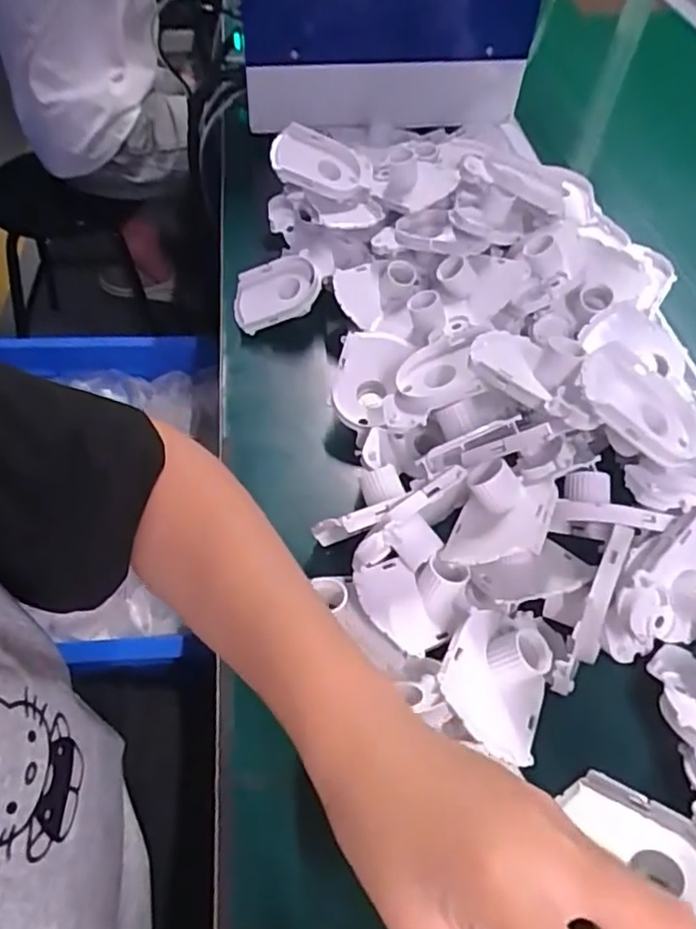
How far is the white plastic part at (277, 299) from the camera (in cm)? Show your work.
Edges: (234, 310), (320, 277)
Actual size ~ 8.7 cm
Size in pixels = sqrt((320 - 234)**2 + (310 - 277)**2) = 92 px
Focal length ~ 640 px
Distance = focal length * actual size / size in pixels = 640 * 8.7 / 92 = 60.5 cm
